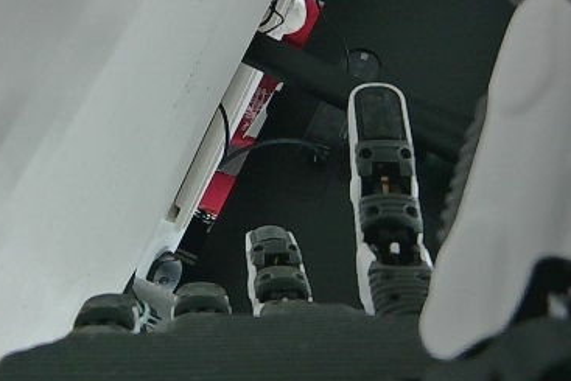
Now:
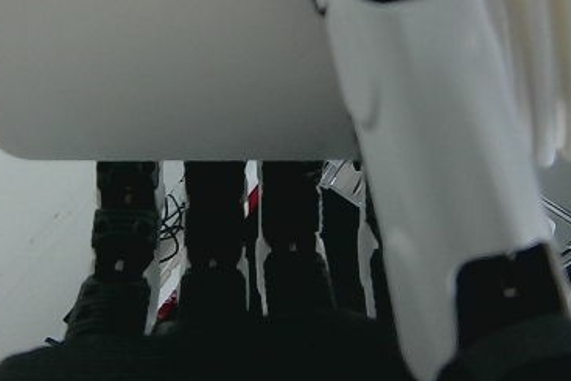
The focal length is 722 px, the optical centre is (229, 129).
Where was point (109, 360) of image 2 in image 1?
on the gripper
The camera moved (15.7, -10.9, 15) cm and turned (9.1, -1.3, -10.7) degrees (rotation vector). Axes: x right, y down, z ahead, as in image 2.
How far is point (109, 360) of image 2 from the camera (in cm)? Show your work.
In image 1: it moves with the camera, so can't triangulate
Depth by eye: about 9.8 cm
